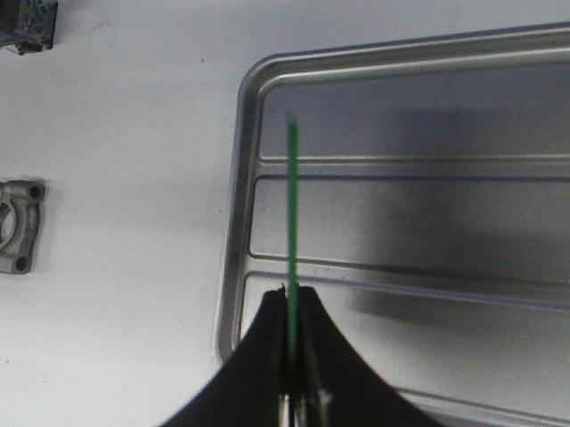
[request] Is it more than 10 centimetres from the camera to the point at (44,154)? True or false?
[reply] true
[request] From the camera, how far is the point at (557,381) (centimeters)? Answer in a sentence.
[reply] From the lens, the point at (557,381) is about 15.2 centimetres away.
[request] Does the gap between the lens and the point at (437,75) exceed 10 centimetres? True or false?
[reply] true
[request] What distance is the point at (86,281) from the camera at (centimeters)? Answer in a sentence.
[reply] In this image, the depth of the point at (86,281) is roughly 24.0 centimetres.
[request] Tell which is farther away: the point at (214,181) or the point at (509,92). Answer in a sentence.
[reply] Between the point at (214,181) and the point at (509,92), the greater distance from the camera belongs to the point at (214,181).
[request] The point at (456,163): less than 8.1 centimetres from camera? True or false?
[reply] false
